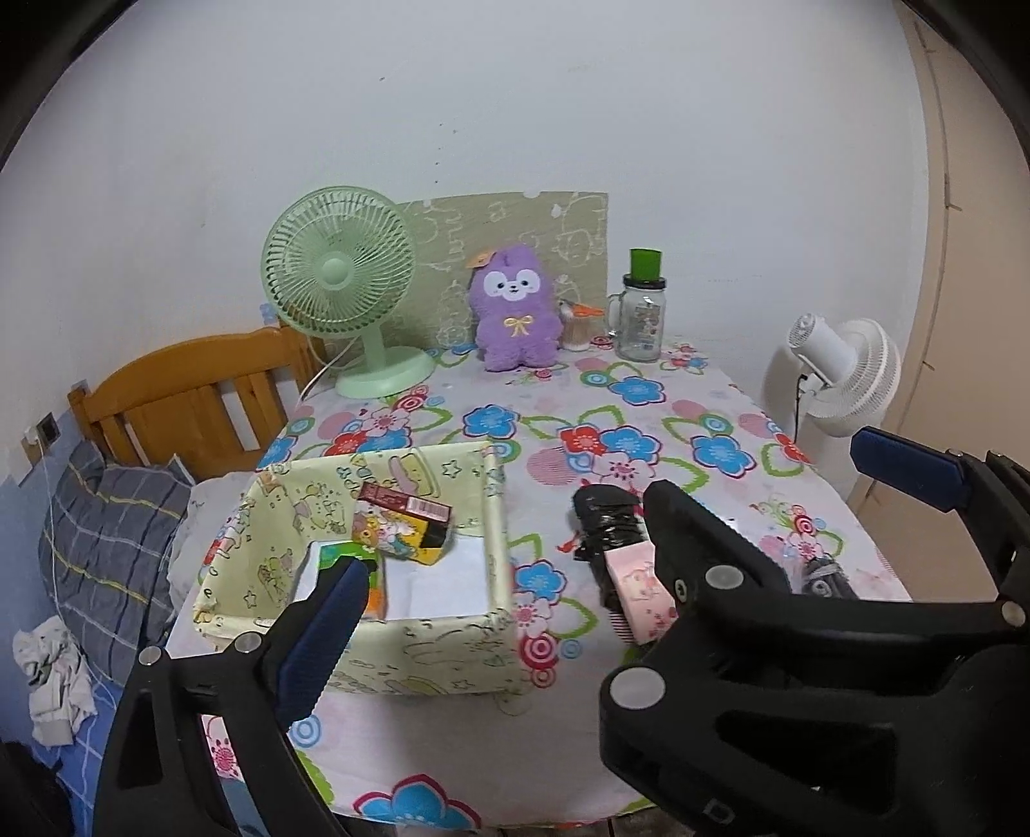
Q1. What is the direct line distance between the pale yellow fabric box near <419, 657> and the white fan near <843, 366> (centimeters)? No need to be exact.
A1. 90 centimeters

Q2. Tell me how far it is between the purple plush near <515, 308> and the green lid near <645, 265>. Give it in centimeters. No need to be exact.
A2. 22 centimeters

Q3. how wide would u say the purple plush is
Give it in centimeters. No need to be exact.
A3. 13 centimeters

Q4. What's the depth to the purple plush (centimeters)? No need to be exact.
A4. 59 centimeters

Q5. Which is the more faraway one, the green desk fan near <342, 283> or the pale yellow fabric box?
A5. The green desk fan

Q6. I need to know which is nearer the camera, the wooden headboard or the yellow carton.
A6. The yellow carton

